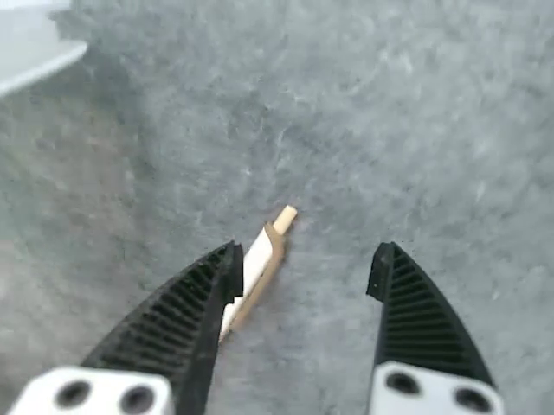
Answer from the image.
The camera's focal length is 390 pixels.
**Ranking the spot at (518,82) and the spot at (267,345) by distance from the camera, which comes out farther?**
The spot at (267,345)

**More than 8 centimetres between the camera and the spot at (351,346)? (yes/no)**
Yes

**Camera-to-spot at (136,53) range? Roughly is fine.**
15 centimetres

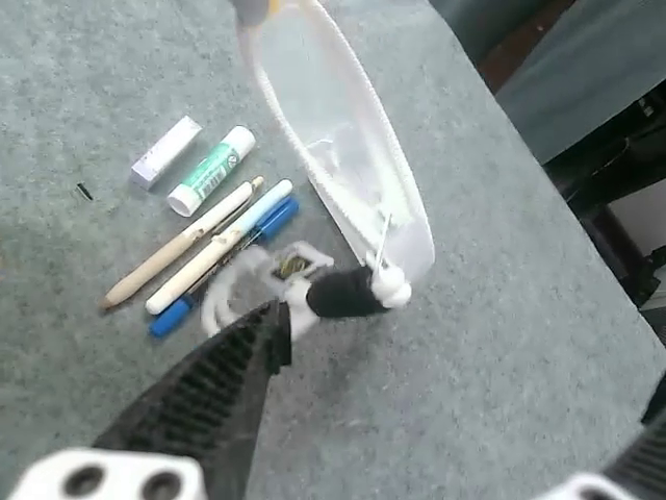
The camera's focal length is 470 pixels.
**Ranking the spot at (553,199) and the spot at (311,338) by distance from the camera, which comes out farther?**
The spot at (553,199)

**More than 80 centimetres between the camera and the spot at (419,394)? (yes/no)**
No

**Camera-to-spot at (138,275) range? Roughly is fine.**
29 centimetres

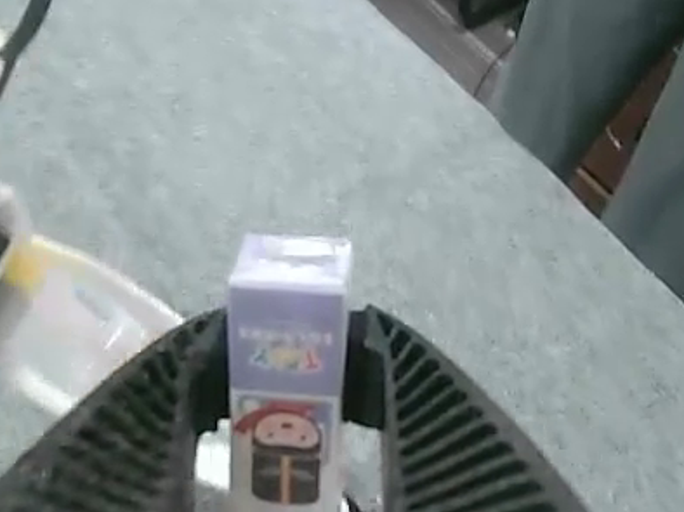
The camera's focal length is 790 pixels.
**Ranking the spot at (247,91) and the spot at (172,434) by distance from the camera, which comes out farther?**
The spot at (247,91)

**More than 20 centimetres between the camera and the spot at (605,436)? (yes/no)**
Yes

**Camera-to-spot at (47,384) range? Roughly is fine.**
24 centimetres

